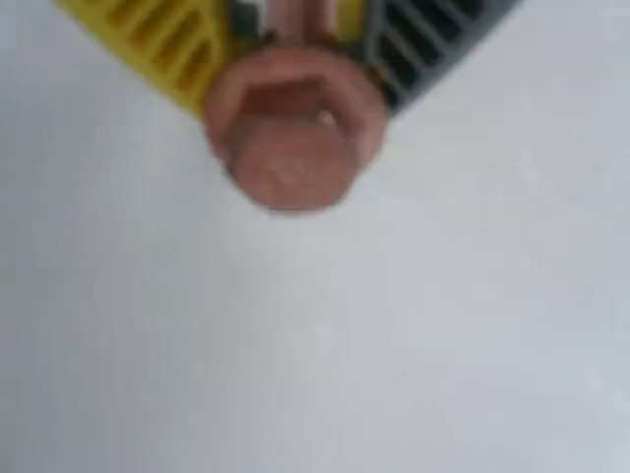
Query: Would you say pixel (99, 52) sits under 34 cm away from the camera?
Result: yes
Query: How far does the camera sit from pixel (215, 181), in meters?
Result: 0.151 m, roughly.
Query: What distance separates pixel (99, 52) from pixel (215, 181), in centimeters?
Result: They're about 5.2 cm apart.
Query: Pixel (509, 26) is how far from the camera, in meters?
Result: Approximately 0.140 m.
